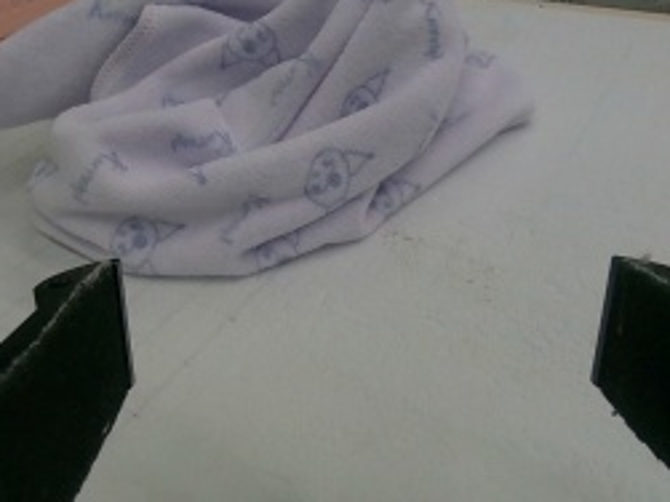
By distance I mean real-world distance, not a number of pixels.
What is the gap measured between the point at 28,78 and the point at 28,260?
93 millimetres

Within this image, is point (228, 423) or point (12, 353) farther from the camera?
point (228, 423)

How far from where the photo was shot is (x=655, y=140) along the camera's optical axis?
286mm

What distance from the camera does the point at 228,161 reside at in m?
0.228

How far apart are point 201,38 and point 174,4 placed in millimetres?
21

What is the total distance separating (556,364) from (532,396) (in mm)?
16

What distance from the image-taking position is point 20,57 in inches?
10.37

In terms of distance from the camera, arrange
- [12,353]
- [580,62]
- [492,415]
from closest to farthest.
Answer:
[12,353]
[492,415]
[580,62]

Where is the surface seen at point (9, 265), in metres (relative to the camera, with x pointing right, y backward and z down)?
(-0.136, -0.233, 0.006)

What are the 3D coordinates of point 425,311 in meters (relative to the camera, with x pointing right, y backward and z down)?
(0.031, -0.205, 0.021)

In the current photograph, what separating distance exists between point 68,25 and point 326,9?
12.2 cm

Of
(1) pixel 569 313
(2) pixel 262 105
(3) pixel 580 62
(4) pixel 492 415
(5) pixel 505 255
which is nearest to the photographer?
(4) pixel 492 415

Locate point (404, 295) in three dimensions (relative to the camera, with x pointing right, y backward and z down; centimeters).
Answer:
(2.5, -21.1, 1.6)

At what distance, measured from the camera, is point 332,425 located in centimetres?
17.0

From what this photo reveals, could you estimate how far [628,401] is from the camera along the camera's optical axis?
0.300ft

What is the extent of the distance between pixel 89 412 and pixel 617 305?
0.274 feet

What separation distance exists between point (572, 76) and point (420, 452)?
0.866 feet

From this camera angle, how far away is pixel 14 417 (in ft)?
0.216

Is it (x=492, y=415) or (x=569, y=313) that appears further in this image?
(x=569, y=313)

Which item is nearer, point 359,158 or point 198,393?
point 198,393

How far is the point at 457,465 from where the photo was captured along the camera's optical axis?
0.522 ft

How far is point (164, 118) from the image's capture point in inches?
9.52

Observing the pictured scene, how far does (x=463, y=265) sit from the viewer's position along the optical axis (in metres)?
0.222
